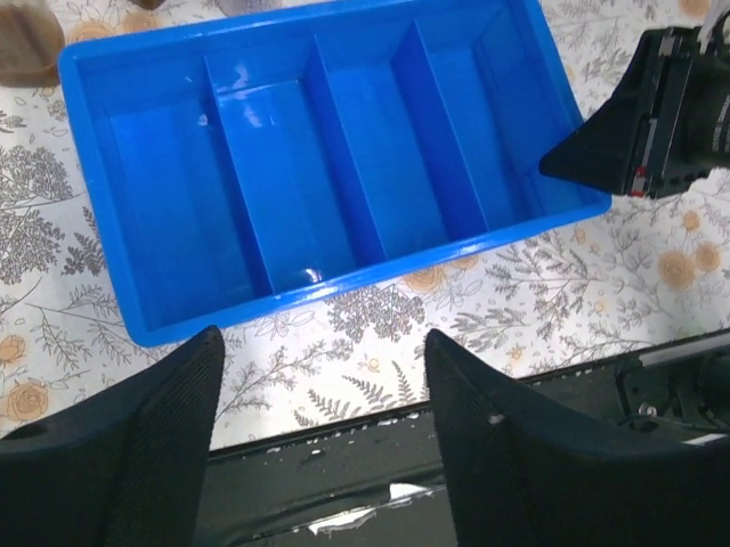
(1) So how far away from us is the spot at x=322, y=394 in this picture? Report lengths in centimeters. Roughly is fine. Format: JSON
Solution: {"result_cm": 38}
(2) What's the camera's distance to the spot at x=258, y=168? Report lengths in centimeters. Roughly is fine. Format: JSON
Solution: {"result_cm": 40}
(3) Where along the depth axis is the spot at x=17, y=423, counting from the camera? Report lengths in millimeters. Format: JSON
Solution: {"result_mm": 326}
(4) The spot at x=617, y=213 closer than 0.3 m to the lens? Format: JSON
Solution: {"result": false}
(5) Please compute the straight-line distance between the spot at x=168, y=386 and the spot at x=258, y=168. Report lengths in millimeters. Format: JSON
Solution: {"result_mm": 324}
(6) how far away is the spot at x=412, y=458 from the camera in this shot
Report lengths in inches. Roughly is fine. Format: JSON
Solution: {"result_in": 15}
